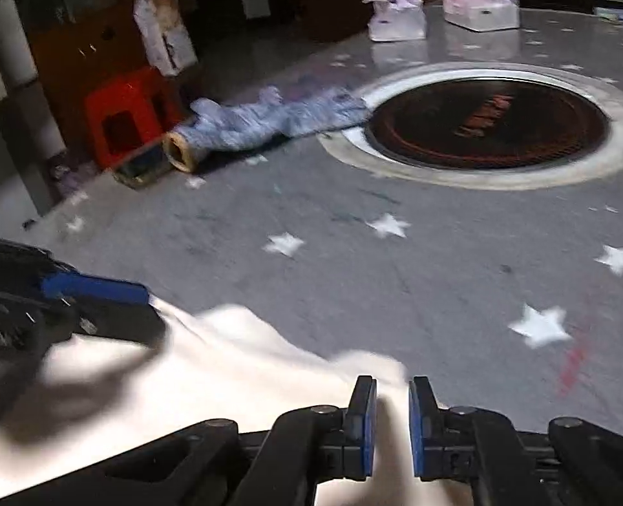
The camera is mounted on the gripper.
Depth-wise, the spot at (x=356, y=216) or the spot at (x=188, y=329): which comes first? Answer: spot at (x=188, y=329)
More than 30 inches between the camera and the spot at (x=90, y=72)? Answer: yes
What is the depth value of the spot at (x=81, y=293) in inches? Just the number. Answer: 8
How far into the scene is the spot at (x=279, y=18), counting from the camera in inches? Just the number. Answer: 170
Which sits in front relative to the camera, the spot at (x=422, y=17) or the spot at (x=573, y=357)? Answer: spot at (x=573, y=357)
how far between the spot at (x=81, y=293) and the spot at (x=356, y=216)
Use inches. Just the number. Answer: 7
